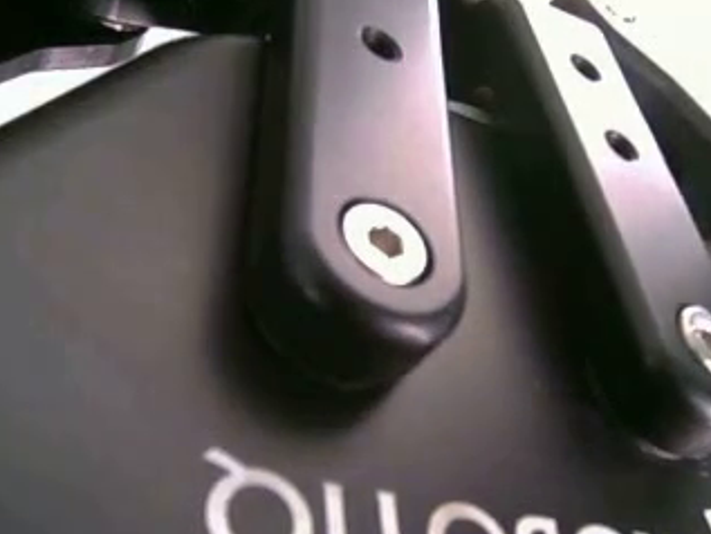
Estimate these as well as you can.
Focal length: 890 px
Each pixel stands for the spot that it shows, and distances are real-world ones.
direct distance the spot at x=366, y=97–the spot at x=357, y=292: 2.8 centimetres
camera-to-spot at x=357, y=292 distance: 6.9 centimetres
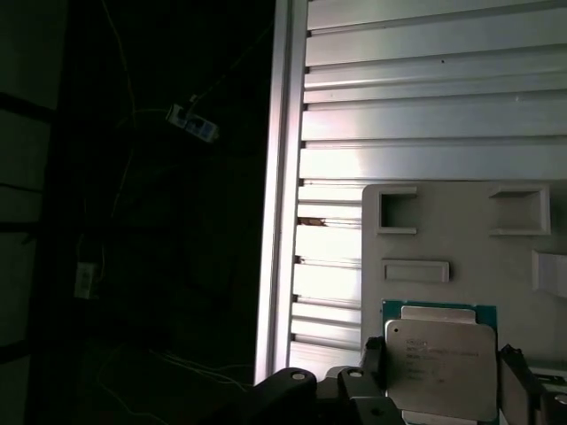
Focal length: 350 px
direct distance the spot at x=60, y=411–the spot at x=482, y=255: 176.3 centimetres
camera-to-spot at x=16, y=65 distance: 135.8 centimetres
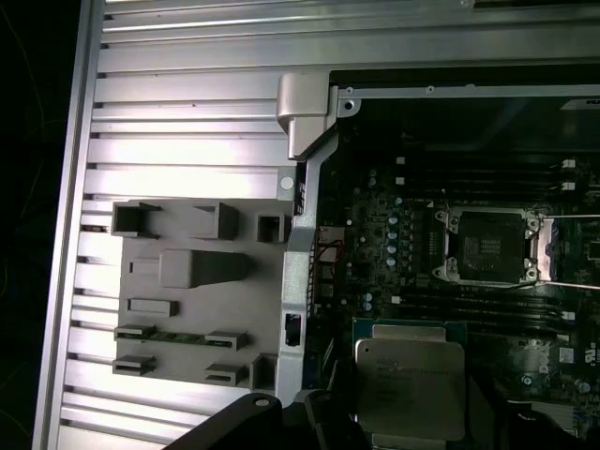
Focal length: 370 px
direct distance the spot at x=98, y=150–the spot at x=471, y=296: 44.0 centimetres
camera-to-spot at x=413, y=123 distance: 27.8 centimetres
